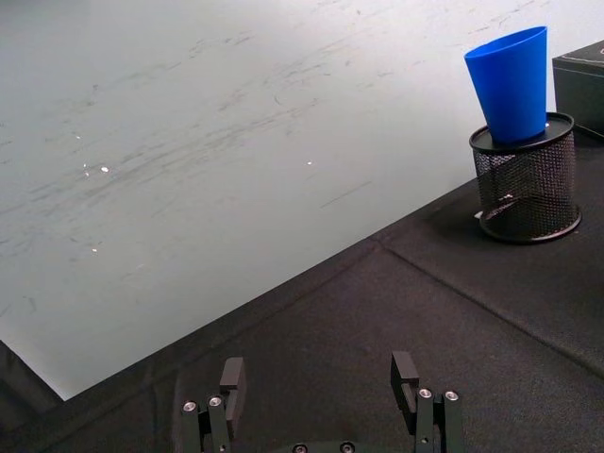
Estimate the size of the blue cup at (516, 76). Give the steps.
Real size: about 9.2 cm
Edge pixels: (503, 36), (536, 134)
Size in the image = sqrt((536 - 503)^2 + (134 - 36)^2) = 103 px
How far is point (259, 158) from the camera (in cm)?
65.4
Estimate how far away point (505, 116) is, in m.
0.318
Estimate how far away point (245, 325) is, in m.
0.392
